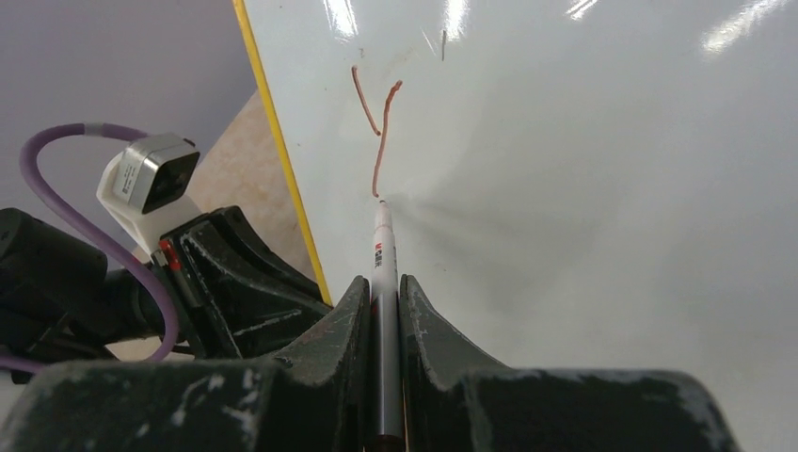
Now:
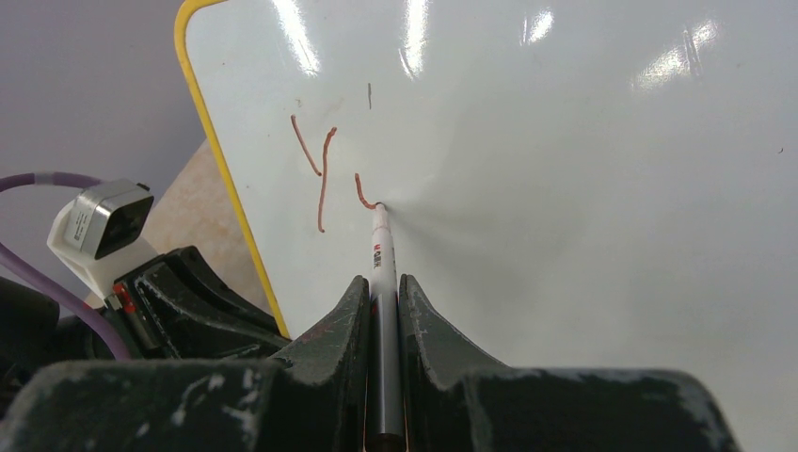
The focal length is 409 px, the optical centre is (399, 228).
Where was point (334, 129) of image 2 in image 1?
[399, 83]
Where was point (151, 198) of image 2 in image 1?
[196, 154]
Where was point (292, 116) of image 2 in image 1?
[353, 67]
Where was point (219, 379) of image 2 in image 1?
on the gripper
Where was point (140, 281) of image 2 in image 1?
[186, 238]
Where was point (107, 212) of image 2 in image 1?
[155, 165]
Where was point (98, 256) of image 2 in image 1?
[145, 211]
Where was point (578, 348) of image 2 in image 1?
[651, 340]
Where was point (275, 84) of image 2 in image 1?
[336, 30]
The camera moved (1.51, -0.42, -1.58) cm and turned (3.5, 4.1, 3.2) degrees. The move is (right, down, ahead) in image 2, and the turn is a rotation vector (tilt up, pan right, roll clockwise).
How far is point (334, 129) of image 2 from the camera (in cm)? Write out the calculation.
Same point in image 1: (399, 83)
Lens distortion: small
With the camera's turn undone = (399, 83) rotated by (-3.5, -4.1, -3.2) degrees = (363, 111)
Parallax in x = 363 - 334 = 29 px
Pixels from centre = 363 - 399 = -36 px
Depth = (focal length * move right - pixels from centre * move ahead) / parallax = (409 * 1.51 - (-36) * (-1.58)) / 29 = (617.59 - 56.88) / 29 = 560.71 / 29 = 19.3 cm
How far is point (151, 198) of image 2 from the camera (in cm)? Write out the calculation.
Same point in image 1: (196, 154)
Lens distortion: small
With the camera's turn undone = (196, 154) rotated by (-3.5, -4.1, -3.2) degrees = (157, 190)
Parallax in y = 190 - 198 = -8 px, too small to triangulate
Depth by eye ~ 27.6 cm
